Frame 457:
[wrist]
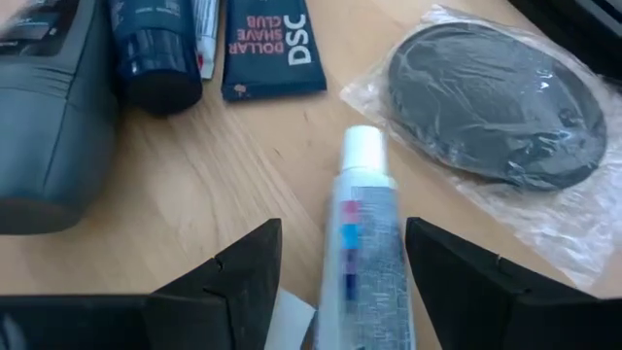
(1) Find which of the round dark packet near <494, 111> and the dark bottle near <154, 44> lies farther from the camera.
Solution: The round dark packet.
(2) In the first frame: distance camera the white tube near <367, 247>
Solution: 96 mm.
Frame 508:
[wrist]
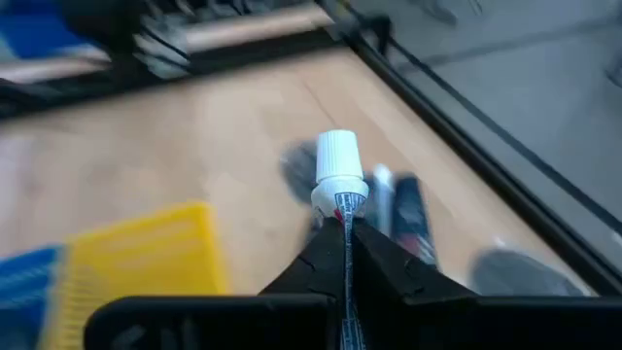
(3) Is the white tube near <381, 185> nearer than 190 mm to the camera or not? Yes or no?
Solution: No.
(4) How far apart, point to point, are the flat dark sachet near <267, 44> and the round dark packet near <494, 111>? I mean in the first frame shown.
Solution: 102 mm.
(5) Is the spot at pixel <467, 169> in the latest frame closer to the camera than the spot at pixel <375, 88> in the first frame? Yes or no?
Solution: No.
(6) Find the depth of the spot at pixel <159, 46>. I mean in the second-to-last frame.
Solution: 113 mm.
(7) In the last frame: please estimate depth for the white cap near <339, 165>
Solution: 108 mm.
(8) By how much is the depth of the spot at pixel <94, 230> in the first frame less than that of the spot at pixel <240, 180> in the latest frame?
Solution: 248 mm.
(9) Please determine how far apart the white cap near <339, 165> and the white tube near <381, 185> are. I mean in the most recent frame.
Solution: 232 mm.
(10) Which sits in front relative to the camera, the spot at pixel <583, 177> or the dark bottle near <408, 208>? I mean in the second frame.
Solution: The dark bottle near <408, 208>.
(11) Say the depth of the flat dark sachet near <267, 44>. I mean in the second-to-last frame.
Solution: 140 mm.
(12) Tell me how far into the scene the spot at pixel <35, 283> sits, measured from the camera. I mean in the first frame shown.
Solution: 109 mm.
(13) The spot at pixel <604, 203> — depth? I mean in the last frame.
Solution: 1424 mm.
